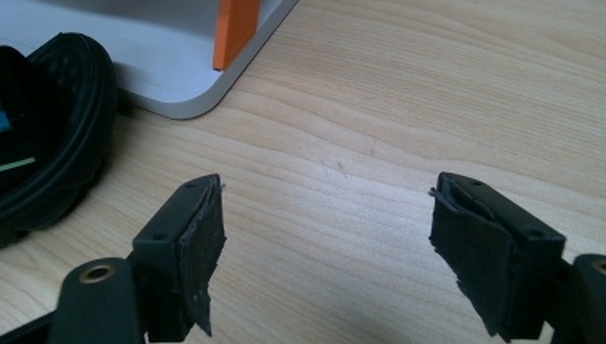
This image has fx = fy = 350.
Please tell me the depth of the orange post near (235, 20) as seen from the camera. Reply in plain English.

0.182 m, roughly.

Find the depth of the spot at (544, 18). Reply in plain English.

About 0.216 m from the camera.

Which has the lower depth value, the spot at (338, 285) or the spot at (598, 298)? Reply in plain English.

the spot at (598, 298)

